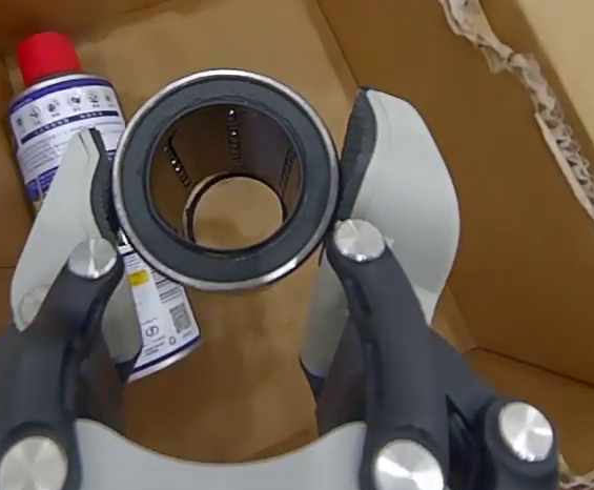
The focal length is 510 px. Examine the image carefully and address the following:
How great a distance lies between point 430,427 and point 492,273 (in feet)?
0.77

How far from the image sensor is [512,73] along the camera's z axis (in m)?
0.20

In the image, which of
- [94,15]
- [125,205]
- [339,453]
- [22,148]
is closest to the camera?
[339,453]

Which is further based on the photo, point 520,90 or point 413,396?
point 520,90

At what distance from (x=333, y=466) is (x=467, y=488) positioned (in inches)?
0.90

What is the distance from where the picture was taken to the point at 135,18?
1.010ft

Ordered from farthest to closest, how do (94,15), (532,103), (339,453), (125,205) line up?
(94,15)
(532,103)
(125,205)
(339,453)

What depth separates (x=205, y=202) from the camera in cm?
31.9

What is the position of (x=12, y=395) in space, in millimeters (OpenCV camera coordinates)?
(-38, 20, 67)

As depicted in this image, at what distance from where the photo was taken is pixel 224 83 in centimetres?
11.0

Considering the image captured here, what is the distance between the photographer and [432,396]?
0.237ft

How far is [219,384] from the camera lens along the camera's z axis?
319mm

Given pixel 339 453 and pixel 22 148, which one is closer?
pixel 339 453

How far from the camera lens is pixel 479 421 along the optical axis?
0.255ft

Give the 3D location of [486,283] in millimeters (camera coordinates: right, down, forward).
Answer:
(102, 21, 298)

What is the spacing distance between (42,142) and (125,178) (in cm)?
17.0

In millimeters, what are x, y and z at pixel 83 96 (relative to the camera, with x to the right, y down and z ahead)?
(-114, -76, 244)

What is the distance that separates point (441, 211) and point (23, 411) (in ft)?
0.24

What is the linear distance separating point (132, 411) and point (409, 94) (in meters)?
0.24

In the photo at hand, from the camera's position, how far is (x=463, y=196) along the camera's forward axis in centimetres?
27.9

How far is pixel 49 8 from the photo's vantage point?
0.26 metres

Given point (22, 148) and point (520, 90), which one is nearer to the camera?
point (520, 90)

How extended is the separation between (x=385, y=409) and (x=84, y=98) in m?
0.23
